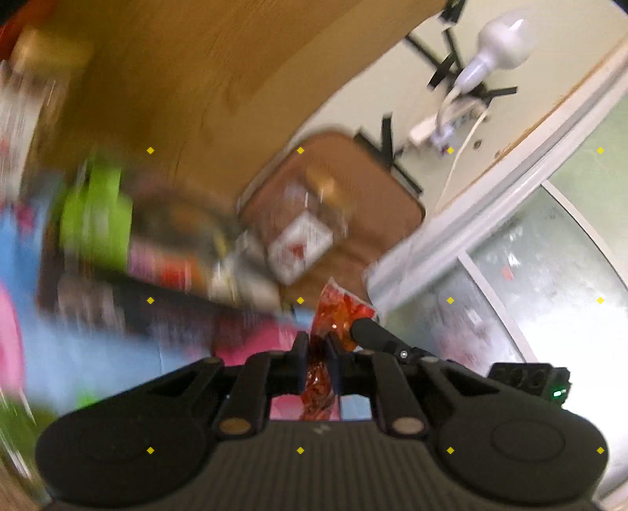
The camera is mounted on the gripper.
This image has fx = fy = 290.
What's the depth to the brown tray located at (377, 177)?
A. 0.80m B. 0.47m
B. 0.47m

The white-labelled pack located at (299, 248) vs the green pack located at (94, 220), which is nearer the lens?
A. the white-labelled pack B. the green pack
B. the green pack

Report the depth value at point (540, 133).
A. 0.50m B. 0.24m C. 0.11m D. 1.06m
A. 0.50m

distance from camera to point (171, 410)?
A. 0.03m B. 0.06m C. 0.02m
B. 0.06m

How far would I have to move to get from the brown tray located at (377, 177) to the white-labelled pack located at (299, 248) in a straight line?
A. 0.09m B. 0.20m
B. 0.20m

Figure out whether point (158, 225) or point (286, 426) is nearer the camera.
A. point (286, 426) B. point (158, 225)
A. point (286, 426)

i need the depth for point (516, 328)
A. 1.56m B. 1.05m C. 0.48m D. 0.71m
C. 0.48m

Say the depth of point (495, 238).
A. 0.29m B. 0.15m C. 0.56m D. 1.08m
C. 0.56m

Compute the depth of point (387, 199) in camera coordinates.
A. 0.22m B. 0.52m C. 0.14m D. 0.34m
B. 0.52m

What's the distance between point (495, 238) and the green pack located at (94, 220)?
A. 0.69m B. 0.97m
A. 0.69m

